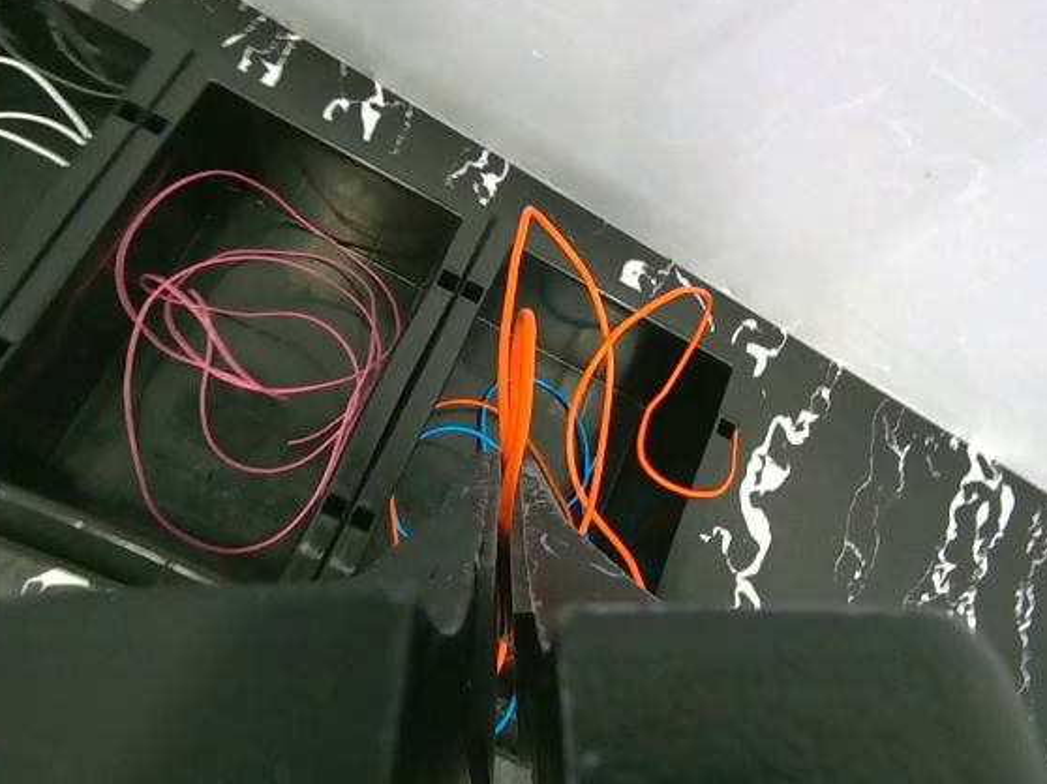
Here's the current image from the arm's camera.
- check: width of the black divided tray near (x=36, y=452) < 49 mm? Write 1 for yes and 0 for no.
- 0
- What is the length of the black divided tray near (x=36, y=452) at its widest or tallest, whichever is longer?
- 174 mm
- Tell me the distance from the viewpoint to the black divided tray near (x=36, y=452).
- 266 mm
